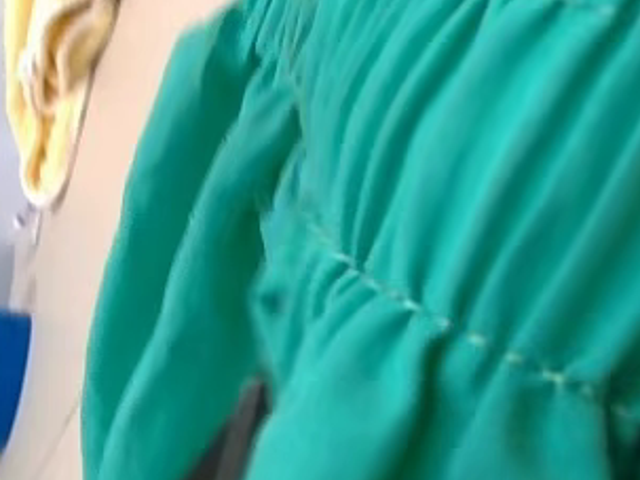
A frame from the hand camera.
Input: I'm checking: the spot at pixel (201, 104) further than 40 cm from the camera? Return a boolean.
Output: False
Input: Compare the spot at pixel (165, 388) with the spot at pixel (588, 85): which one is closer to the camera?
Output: The spot at pixel (588, 85)
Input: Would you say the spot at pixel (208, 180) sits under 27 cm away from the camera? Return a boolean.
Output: True
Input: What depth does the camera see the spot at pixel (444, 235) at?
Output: About 6.4 cm
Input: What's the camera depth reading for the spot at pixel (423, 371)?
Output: About 6.1 cm
